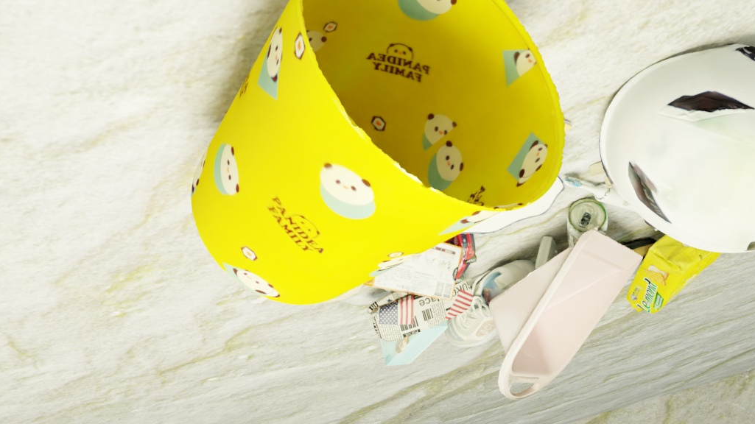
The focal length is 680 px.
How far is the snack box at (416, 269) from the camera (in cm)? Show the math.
Opposite edges: (371, 281), (455, 281)
True span ≈ 10.7 cm
Apparent span = 455 - 371 = 84 px
Distance = focal length × true span / apparent span = 680 × 10.7 / 84 = 86.6 cm
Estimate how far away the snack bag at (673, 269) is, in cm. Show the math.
Opposite edges: (633, 307), (698, 249)
True span ≈ 14.9 cm
Apparent span = √((698 - 633)² + (307 - 249)²) = 87 px
Distance = focal length × true span / apparent span = 680 × 14.9 / 87 = 116.5 cm
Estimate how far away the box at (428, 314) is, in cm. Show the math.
Opposite edges: (373, 326), (472, 293)
True span ≈ 16.2 cm
Apparent span = √((472 - 373)² + (326 - 293)²) = 104 px
Distance = focal length × true span / apparent span = 680 × 16.2 / 104 = 105.9 cm
